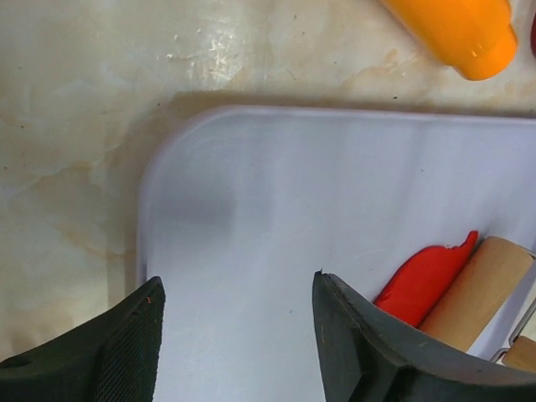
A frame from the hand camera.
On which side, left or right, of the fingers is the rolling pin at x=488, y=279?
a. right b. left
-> a.
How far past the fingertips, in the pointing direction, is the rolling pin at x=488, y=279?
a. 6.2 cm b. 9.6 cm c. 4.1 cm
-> a.
